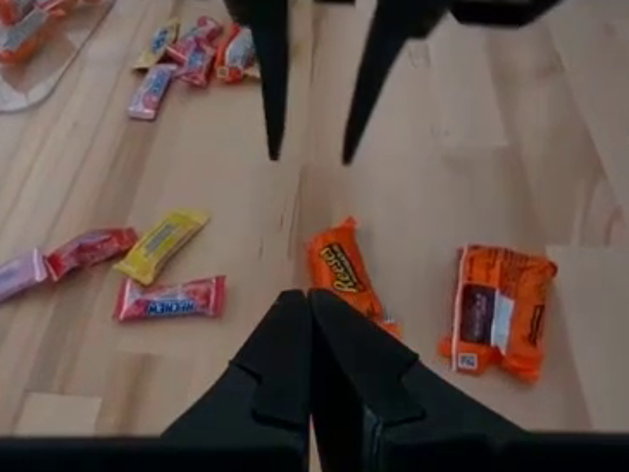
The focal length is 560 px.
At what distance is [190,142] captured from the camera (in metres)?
0.40

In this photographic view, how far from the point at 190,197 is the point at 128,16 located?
10.17 inches

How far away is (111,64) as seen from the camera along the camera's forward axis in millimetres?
463

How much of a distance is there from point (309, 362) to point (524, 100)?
0.38 meters

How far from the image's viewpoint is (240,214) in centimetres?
35.1

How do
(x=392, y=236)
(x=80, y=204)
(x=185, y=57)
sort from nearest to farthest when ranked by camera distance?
(x=392, y=236) → (x=80, y=204) → (x=185, y=57)

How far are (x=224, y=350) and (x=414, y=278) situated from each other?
11.1cm

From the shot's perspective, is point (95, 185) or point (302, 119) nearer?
point (95, 185)

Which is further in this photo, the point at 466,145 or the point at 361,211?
the point at 466,145

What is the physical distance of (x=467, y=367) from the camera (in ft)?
0.92

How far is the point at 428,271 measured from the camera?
1.049 ft

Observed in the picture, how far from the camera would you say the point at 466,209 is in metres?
0.35

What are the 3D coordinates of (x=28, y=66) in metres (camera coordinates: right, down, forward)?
(-0.256, -0.152, 0.467)

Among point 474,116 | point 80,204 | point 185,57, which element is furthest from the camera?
point 185,57

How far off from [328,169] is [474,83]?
135mm

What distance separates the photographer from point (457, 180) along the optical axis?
1.186 ft

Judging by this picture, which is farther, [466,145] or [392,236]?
[466,145]

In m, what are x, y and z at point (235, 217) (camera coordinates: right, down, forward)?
(-0.051, -0.012, 0.350)

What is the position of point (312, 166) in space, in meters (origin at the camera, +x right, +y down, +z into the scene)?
(-0.002, -0.047, 0.374)

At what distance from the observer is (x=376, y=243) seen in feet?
1.09

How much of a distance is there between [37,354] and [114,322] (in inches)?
1.78

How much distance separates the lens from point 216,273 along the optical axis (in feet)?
1.06

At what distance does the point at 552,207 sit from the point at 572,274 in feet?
0.16
